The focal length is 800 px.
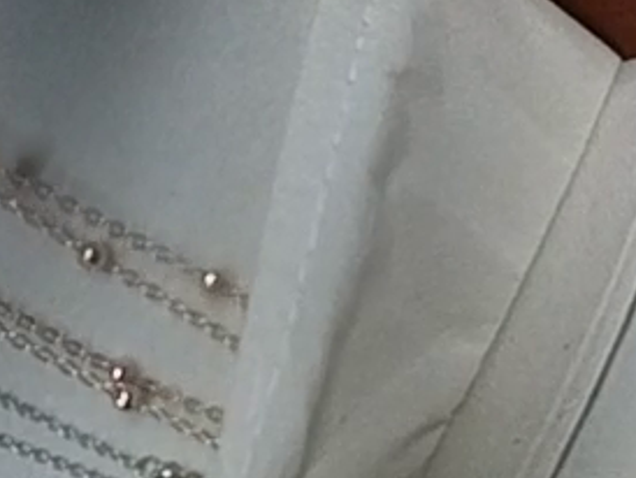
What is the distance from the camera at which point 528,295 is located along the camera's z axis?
12.6cm

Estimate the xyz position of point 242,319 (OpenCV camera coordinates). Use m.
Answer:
(-0.010, 0.011, 0.111)

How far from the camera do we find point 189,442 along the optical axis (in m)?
0.109

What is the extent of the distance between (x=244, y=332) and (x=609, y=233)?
5.8cm

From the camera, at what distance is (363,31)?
11.0cm

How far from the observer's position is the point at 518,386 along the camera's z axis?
12.0 centimetres

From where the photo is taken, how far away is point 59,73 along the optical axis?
0.097m

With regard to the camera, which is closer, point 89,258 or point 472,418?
point 89,258

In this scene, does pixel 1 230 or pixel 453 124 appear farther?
pixel 453 124

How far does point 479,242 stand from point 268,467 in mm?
47

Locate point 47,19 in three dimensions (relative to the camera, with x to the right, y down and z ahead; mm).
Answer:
(-34, -28, 95)

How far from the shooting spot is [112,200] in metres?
0.102

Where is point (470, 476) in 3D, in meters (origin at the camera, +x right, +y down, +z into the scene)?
(0.024, 0.037, 0.118)

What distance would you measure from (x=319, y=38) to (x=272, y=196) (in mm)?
23

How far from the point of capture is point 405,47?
11.2cm

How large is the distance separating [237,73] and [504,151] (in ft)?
0.145

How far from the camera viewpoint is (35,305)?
0.098m

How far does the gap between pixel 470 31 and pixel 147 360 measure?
0.221 ft

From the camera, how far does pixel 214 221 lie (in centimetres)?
10.8
